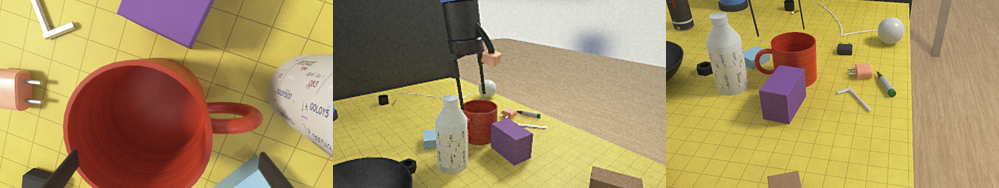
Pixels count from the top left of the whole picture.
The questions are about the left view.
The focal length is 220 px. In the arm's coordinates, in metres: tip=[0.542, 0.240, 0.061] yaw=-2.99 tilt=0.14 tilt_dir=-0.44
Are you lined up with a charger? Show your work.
Charger: pixel (17, 89)
Spot straight below the gripper: (181, 109)
Error right in the image ≈ -0.152 m
Error up in the image ≈ 0.017 m
Image right, in the arm's axes = (cos(yaw), sin(yaw)) = (cos(-2.99), sin(-2.99)) = (-0.989, -0.151)
Image up, in the arm's axes = (-sin(yaw), cos(yaw)) = (0.151, -0.989)
Move = error right × image right + error up × image up = -0.152 × (-0.989, -0.151) + 0.017 × (0.151, -0.989) = (0.153, 0.006) m
New position = tip + move = (0.542, 0.240) + (0.153, 0.006) = (0.695, 0.246) m
Distance to move = √(0.153² + 0.006²) = 0.153 m
Lined up (within 0.02 m)? 0.153 ≥ 0.02, so no
